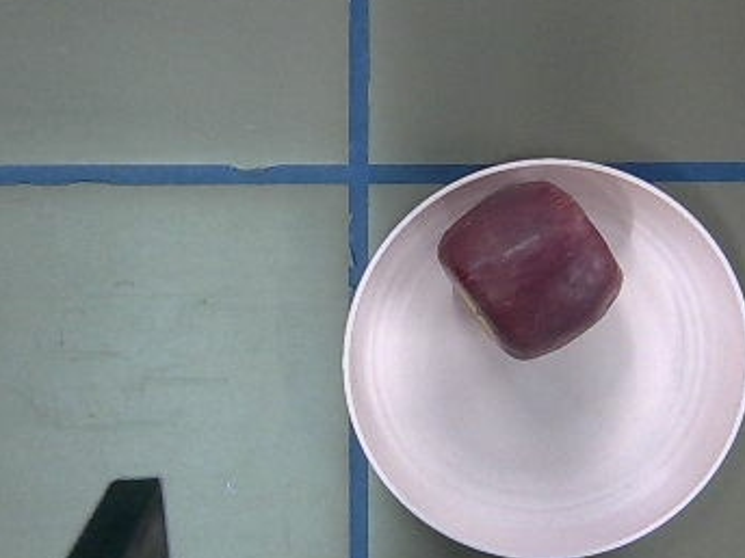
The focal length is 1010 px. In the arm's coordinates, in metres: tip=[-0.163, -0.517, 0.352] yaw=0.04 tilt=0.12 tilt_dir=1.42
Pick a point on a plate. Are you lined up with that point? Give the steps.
Plate: pixel (561, 455)
Spot straight below the gripper: (418, 276)
Error right in the image ≈ 0.071 m
Error up in the image ≈ -0.094 m
Image right, in the arm's axes = (cos(yaw), sin(yaw)) = (cos(0.04), sin(0.04)) = (0.999, 0.040)
Image up, in the arm's axes = (-sin(yaw), cos(yaw)) = (-0.040, 0.999)
Move = error right × image right + error up × image up = 0.071 × (0.999, 0.040) + (-0.094) × (-0.040, 0.999) = (0.075, -0.091) m
Target = tip + move = (-0.163, -0.517) + (0.075, -0.091) = (-0.088, -0.608) m
Length of the move = √(0.075² + (-0.091)²) = 0.118 m
Lined up (within 0.02 m)? 0.118 ≥ 0.02, so no
